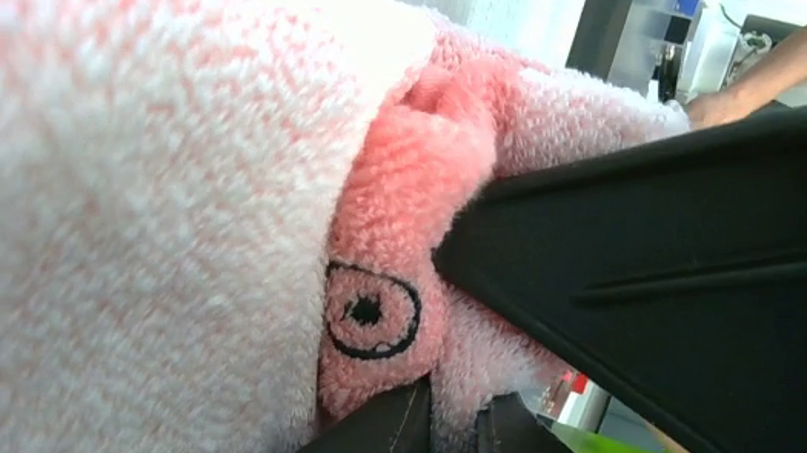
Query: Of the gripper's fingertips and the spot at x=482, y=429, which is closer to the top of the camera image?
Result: the gripper's fingertips
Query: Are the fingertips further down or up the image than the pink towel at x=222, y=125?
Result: down
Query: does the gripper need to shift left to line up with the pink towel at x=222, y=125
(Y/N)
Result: Y
